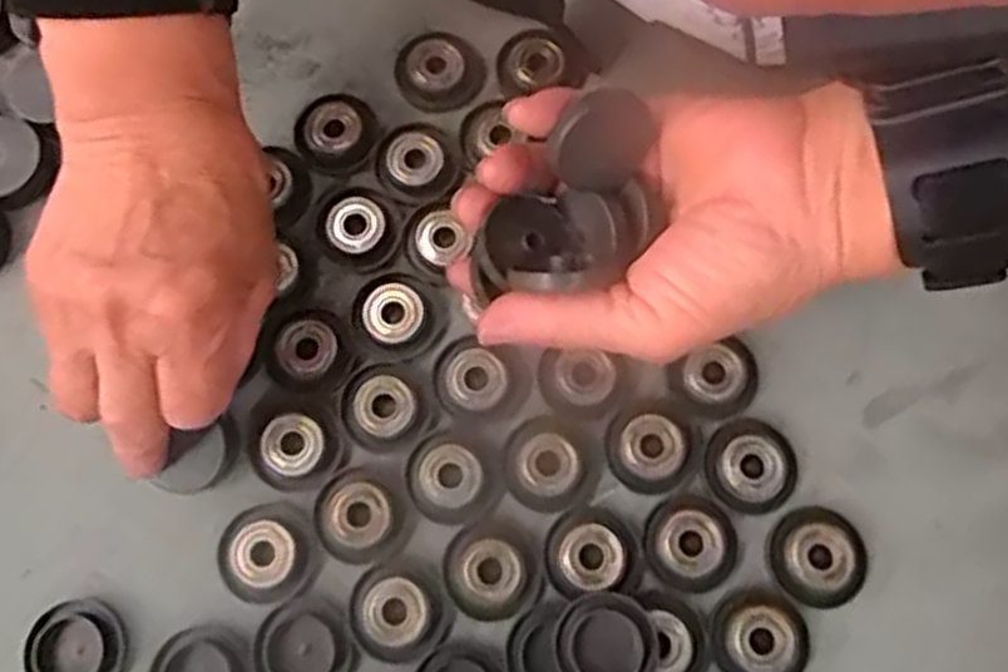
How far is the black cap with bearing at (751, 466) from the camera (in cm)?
33.2
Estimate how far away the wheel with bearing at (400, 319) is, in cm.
35.1
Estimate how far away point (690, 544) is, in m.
0.320
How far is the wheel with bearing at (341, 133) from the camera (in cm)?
37.3
